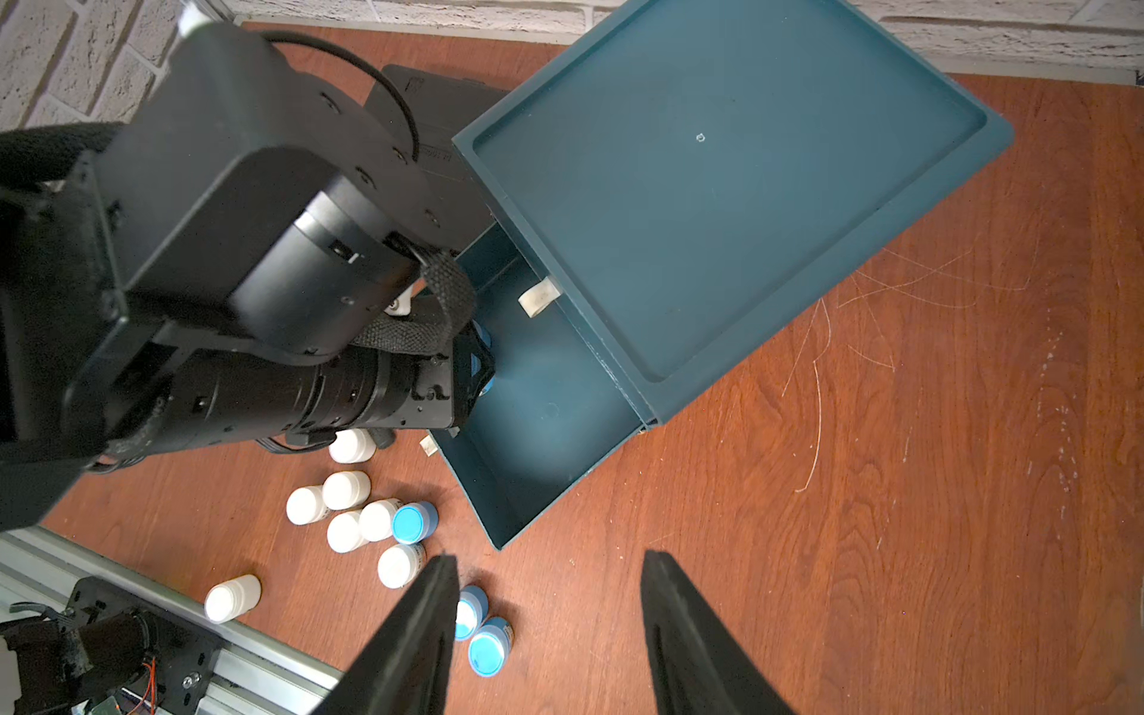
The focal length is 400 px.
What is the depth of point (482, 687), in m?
0.370
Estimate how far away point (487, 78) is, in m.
0.515
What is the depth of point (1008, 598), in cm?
32.6
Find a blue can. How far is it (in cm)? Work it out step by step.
Location: (414, 519)
Edge pixels: (392, 523), (437, 523)
Size in pixels = 437 - 392 = 45 px
Physical size ≈ 4.1 cm
Distance = focal length · physical size / size in pixels = 400 · 4.1 / 45 = 36.4 cm
